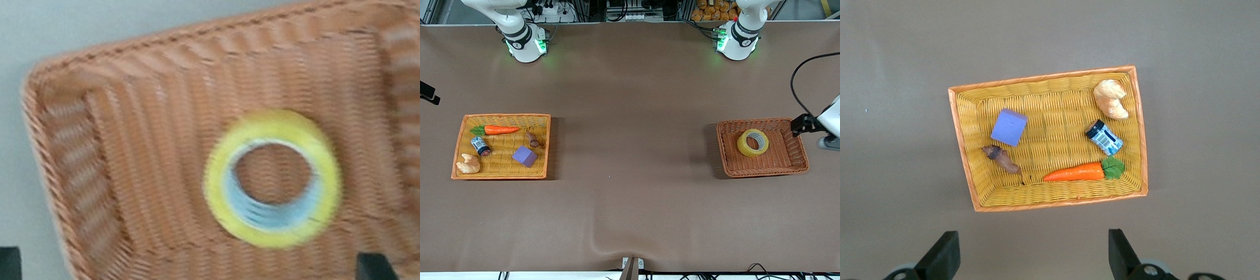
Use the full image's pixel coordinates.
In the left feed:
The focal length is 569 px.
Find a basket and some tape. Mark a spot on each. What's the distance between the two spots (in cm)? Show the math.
Basket: at (69, 164), depth ≈ 50.9 cm
Tape: at (223, 203), depth ≈ 49.0 cm
Offset in the image plane ≈ 14.1 cm
Depth offset = 50.9 - 49.0 = 1.9 cm
Distance = √(offset in the image plane² + depth offset²) = √(14.1² + 1.9²) = 14.2 cm
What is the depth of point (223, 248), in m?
0.544
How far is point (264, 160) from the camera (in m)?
0.534
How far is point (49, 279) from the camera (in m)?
0.571
